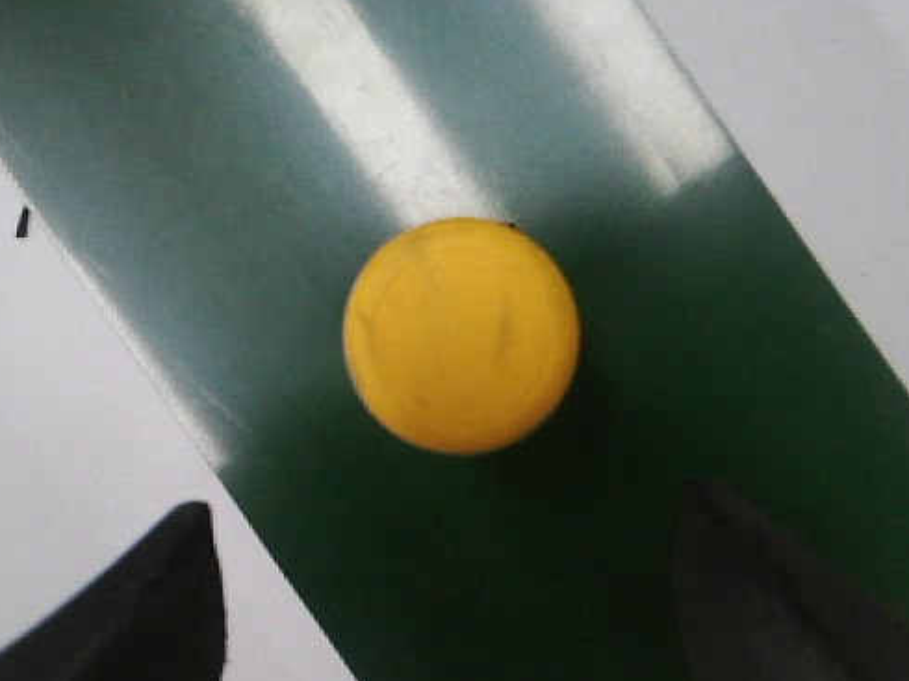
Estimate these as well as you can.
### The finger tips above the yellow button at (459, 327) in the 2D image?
no

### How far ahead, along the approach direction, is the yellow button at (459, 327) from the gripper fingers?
2.3 centimetres

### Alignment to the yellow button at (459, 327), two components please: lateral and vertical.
0.0 centimetres to the left, 2.4 centimetres up

